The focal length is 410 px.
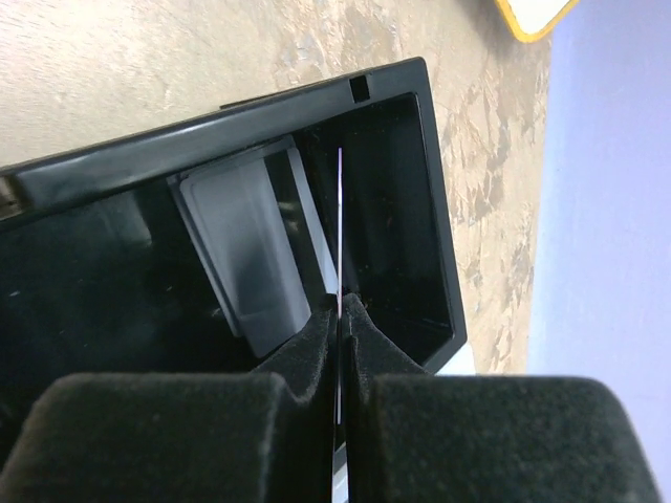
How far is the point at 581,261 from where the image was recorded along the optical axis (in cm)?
40.4

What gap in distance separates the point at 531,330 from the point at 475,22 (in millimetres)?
300

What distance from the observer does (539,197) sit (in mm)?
393

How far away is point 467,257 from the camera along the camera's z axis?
32.0 cm

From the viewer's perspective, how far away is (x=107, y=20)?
5.53 inches

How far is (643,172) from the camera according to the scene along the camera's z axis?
1.163 ft

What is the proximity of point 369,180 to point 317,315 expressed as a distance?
7.4 cm

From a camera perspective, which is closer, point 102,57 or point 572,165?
point 102,57

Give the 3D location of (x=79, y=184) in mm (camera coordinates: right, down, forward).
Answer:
(-49, -13, 76)

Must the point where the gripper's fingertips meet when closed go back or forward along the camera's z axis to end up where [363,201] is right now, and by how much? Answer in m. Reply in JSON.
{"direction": "forward", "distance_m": 0.030}

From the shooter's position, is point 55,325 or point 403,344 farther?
point 403,344

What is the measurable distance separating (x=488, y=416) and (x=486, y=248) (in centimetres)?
32.6

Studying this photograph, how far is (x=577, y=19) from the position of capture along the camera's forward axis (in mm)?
373

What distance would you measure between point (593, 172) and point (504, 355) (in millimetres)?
192

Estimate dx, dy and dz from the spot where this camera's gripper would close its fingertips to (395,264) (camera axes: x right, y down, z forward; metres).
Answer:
(0.025, -0.012, 0.034)

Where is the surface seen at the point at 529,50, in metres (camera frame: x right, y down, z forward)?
(0.156, -0.172, 0.340)

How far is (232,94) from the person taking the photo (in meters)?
0.174

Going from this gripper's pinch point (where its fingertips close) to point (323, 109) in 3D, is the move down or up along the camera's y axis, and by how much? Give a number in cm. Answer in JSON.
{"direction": "up", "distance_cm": 5.5}

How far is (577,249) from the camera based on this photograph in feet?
1.328

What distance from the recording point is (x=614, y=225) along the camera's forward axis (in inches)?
14.86

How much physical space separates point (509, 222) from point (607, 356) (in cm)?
17.6

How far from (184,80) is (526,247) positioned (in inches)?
13.20

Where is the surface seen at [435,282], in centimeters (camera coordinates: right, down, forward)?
(3.9, 1.0, 17.0)

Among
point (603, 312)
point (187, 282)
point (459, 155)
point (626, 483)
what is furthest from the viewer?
point (603, 312)

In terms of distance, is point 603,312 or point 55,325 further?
point 603,312

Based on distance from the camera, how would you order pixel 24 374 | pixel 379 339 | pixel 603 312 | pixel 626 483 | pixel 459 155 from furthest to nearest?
1. pixel 603 312
2. pixel 459 155
3. pixel 24 374
4. pixel 379 339
5. pixel 626 483

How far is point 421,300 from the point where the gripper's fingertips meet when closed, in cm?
4.8
